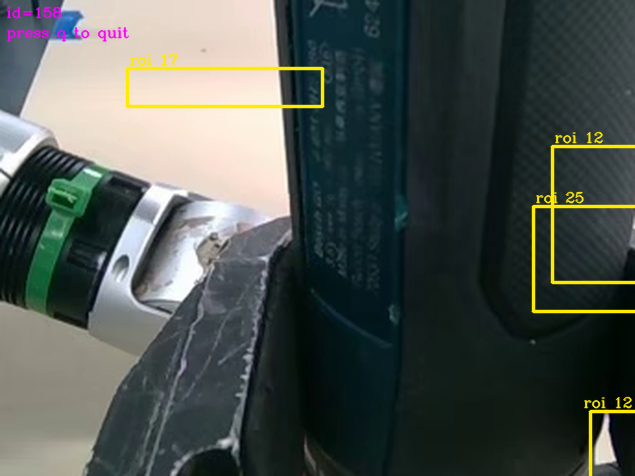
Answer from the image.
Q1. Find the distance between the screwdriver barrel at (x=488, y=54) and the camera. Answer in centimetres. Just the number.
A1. 5.5

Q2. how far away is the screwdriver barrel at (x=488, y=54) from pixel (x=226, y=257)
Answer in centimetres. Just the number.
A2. 3.8

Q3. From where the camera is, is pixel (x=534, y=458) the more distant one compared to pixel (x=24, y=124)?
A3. nope

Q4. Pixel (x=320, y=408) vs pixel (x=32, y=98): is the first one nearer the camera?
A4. yep

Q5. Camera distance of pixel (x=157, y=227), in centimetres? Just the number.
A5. 24.8

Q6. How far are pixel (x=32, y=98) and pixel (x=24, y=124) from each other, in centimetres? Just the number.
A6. 22.1

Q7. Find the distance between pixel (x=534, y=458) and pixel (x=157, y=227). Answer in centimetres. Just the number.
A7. 18.7

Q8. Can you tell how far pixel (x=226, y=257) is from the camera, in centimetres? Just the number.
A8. 8.0

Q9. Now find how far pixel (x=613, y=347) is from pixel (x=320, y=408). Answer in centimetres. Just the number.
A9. 3.3

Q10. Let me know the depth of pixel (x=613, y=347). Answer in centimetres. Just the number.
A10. 7.9

